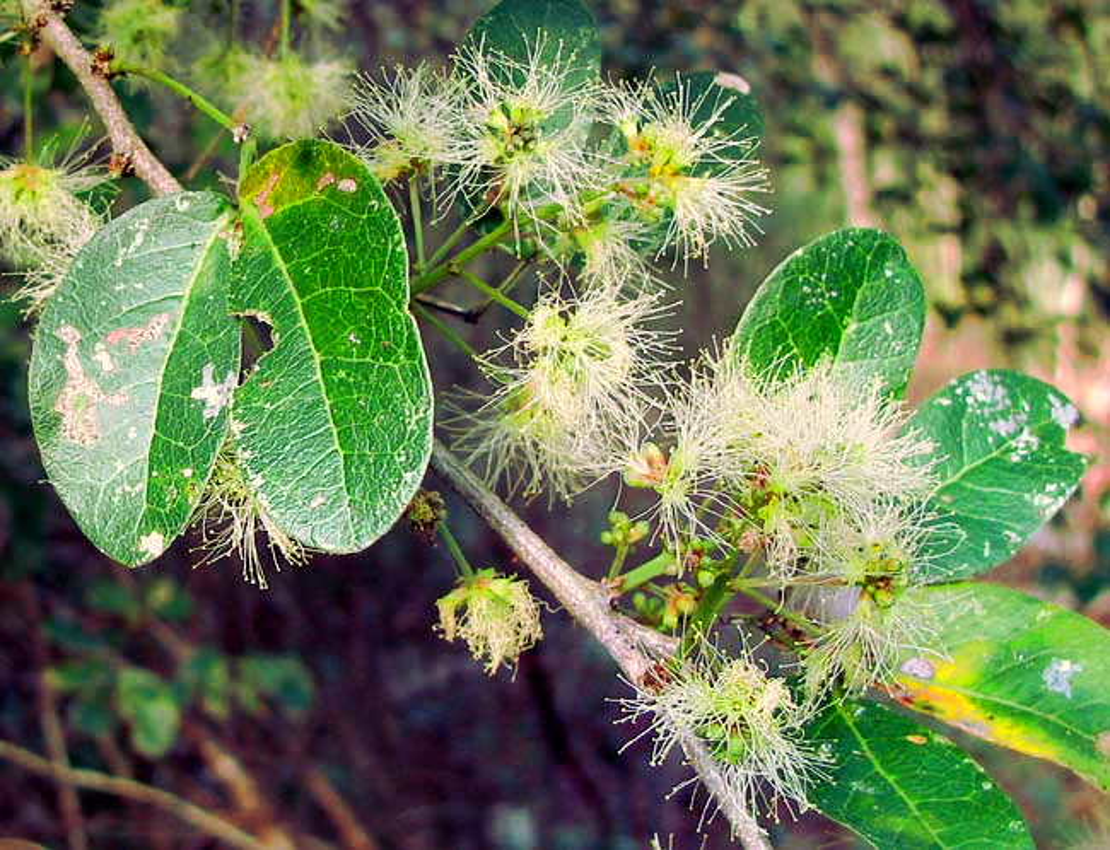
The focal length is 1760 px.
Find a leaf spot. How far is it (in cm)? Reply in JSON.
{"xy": [79, 393], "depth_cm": 16.1}
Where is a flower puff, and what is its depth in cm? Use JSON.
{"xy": [566, 393], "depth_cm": 18.1}
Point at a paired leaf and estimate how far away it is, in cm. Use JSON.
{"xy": [330, 352], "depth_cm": 15.9}
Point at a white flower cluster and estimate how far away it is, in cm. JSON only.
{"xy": [564, 154], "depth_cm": 17.8}
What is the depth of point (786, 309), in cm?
18.6
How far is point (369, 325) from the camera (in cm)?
15.9
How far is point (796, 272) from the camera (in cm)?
18.8
